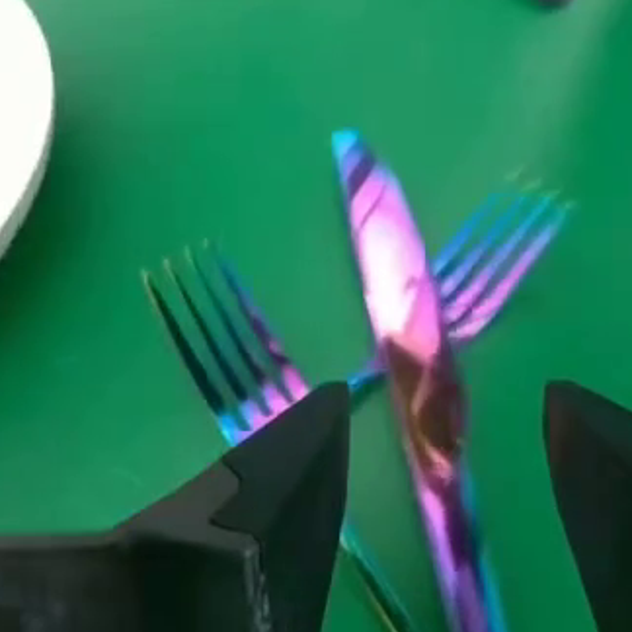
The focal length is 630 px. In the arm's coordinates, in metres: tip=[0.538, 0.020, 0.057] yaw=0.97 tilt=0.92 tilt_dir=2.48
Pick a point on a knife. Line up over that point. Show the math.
Knife: pixel (404, 338)
Where the gripper would land: (425, 497)
Error right in the picture ≈ -0.006 m
Error up in the picture ≈ 0.042 m
Picture right, in the arm's axes = (cos(yaw), sin(yaw)) = (cos(0.97), sin(0.97)) = (0.565, 0.825)
Picture up, in the arm's axes = (-sin(yaw), cos(yaw)) = (-0.825, 0.565)
Move = error right × picture right + error up × picture up = -0.006 × (0.565, 0.825) + 0.042 × (-0.825, 0.565) = (-0.038, 0.019) m
Goal = tip + move = (0.538, 0.020) + (-0.038, 0.019) = (0.500, 0.039) m
Length of the move = √((-0.038)² + 0.019²) = 0.042 m
Already lined up (within 0.02 m)? 0.042 ≥ 0.02, so no
